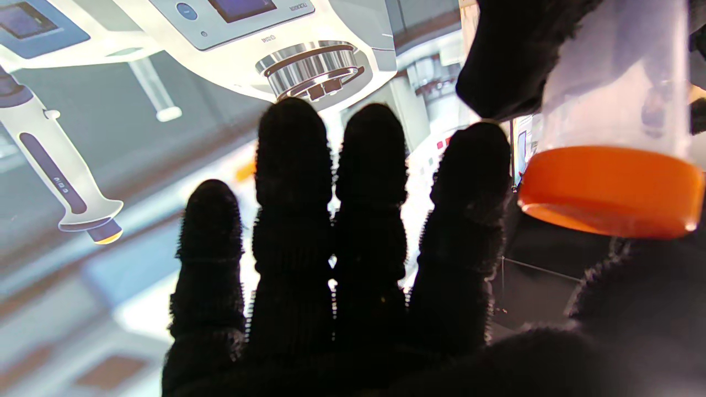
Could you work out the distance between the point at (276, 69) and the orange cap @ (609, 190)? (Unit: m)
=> Around 0.657 meters, point to point.
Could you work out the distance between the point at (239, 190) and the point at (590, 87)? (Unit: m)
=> Around 0.583 meters, point to point.
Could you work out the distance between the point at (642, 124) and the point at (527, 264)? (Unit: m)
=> Around 3.643 meters, point to point.
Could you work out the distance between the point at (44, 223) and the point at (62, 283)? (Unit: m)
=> Around 0.090 meters, point to point.
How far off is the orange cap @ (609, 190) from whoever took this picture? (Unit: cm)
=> Depth: 6.7 centimeters.
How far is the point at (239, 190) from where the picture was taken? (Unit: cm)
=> Maybe 58.8 centimeters.
